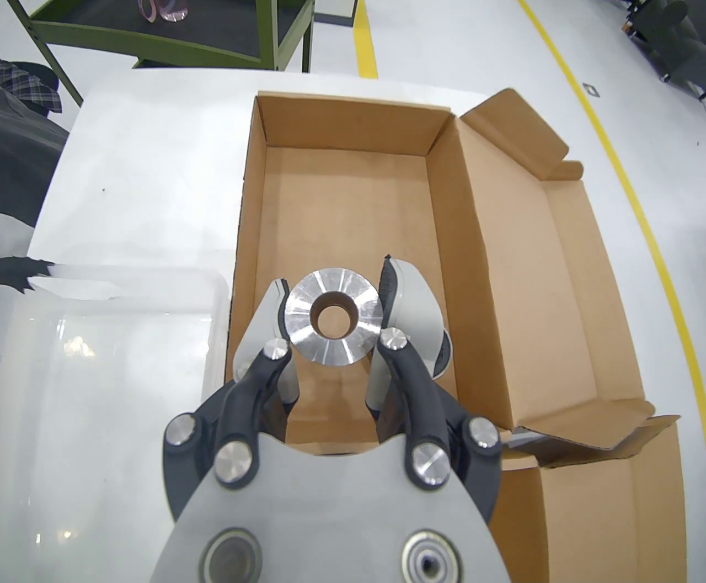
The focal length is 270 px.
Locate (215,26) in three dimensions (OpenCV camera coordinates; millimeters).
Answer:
(-339, -670, 643)

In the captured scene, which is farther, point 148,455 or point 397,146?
point 397,146

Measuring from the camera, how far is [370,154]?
33.1cm

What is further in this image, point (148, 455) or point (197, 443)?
point (148, 455)

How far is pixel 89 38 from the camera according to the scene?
54.5cm

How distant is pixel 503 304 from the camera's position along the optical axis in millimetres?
226

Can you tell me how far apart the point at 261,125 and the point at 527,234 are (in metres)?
0.322

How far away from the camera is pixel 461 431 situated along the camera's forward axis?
7.1cm

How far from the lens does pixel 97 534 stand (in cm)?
19.6

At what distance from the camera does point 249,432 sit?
64mm

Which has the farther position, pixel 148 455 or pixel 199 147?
pixel 199 147

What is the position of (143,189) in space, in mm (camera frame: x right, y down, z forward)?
(-228, -105, 290)

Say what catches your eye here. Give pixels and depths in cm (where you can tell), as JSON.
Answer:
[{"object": "green rack", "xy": [166, 32]}, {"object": "silver metal disc", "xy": [333, 326], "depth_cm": 26.6}]

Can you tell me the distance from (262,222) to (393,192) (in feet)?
0.518

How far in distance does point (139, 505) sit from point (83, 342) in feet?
0.510

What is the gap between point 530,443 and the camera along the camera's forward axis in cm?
19.0

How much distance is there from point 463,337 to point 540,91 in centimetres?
191.3

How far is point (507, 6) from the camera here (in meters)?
1.724
